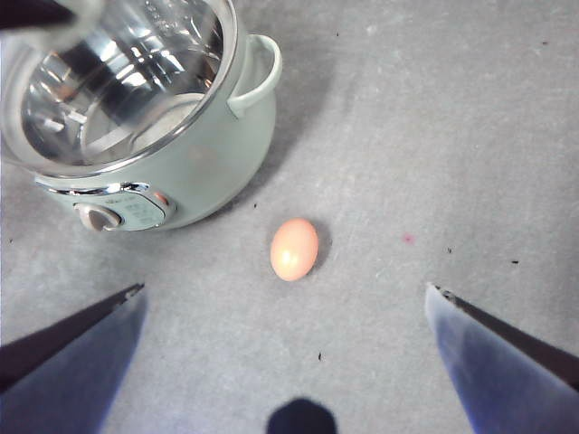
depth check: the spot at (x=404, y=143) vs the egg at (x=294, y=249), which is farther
spot at (x=404, y=143)

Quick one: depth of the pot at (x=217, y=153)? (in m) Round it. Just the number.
0.35

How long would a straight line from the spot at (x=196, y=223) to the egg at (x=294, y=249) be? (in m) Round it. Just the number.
0.13

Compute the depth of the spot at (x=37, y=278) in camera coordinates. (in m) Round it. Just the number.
0.45

